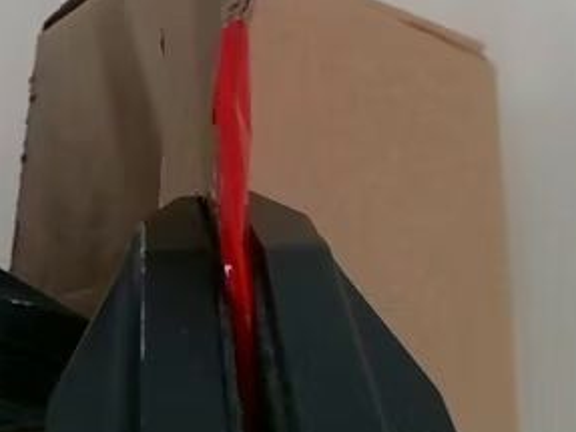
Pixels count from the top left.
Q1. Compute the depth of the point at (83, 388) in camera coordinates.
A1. 6.1 centimeters from the camera.

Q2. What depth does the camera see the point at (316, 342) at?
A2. 6.5 centimeters, roughly.

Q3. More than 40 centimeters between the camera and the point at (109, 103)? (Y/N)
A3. N

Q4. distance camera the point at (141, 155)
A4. Roughly 13.8 centimeters.

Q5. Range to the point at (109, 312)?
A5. Maybe 6.7 centimeters.

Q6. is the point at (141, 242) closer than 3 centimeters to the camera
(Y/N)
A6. N

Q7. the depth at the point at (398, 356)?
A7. It's about 6.8 centimeters away.

